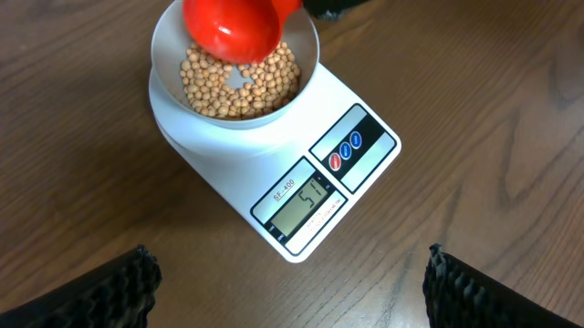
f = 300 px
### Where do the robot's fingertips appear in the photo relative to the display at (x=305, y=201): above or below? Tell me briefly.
The robot's fingertips appear below the display at (x=305, y=201) in the photo.

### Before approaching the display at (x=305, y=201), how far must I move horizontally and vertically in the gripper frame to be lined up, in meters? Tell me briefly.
You'd move 0.009 metres to the right and 0.068 metres down.

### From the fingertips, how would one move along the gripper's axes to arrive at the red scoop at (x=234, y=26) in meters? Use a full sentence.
The end effector reaches the red scoop at (x=234, y=26) with its fingertips after moving 0.042 metres to the left, 0.068 metres up and 0.154 metres forward.

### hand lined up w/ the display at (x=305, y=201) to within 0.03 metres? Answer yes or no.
No

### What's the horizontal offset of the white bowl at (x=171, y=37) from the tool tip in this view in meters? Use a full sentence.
The sideways correction needed to align the end effector with the white bowl at (x=171, y=37) is 0.095 metres to the left.

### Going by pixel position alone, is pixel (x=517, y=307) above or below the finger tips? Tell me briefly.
Pixel (x=517, y=307) appears below the finger tips in the photo.

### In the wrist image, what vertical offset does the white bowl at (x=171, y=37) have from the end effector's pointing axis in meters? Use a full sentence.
Measured in the wrist cam image, the white bowl at (x=171, y=37)'s vertical distance from the end effector's aim line is 0.060 metres up.

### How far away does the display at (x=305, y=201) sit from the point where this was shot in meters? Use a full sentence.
The distance from the camera to the display at (x=305, y=201) is 0.253 metres.

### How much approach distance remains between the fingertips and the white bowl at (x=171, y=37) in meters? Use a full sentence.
The approach-axis offset between the TCP and the white bowl at (x=171, y=37) is 0.177 metres.

